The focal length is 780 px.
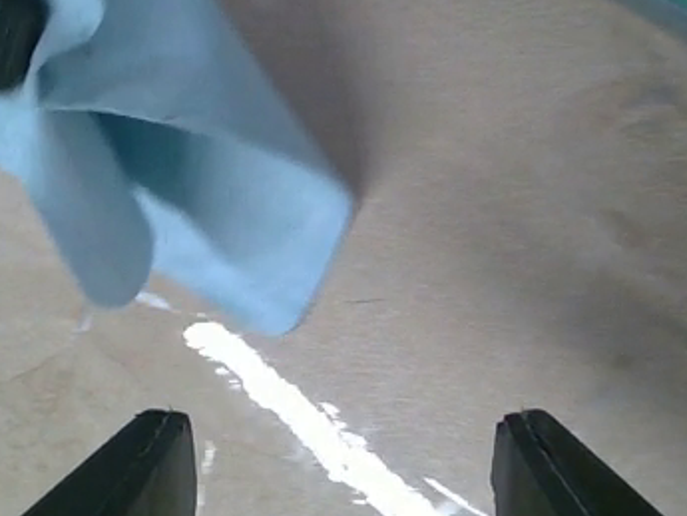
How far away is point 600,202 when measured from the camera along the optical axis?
5.73 inches

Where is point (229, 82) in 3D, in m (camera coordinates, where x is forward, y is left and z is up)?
(0.129, 0.019, 0.029)

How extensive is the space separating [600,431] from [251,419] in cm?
7.3

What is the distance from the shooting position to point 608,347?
146 mm

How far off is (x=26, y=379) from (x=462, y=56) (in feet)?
0.442

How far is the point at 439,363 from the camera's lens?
15.9cm

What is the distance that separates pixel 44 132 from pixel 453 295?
0.083 meters

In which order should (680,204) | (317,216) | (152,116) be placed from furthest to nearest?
(317,216) → (680,204) → (152,116)

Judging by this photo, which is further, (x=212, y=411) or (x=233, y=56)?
(x=212, y=411)

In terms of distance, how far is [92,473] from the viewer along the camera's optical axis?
77 mm

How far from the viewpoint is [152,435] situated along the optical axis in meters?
0.087

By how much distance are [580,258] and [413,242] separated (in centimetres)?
3.3

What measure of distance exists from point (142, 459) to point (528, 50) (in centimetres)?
10.7

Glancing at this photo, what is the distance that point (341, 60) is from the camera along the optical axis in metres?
0.165

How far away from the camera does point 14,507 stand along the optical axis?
0.203 metres

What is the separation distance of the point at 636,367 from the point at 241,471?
0.087 m

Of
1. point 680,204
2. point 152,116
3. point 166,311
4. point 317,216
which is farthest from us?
point 166,311

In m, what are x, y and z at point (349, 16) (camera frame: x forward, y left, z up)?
(0.164, -0.001, 0.052)

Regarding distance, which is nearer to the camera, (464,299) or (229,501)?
(464,299)

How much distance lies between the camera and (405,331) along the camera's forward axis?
0.161 meters

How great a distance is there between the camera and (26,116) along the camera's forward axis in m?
0.115

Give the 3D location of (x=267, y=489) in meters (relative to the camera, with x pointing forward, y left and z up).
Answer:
(0.174, 0.016, -0.050)

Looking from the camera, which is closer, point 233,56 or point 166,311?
point 233,56
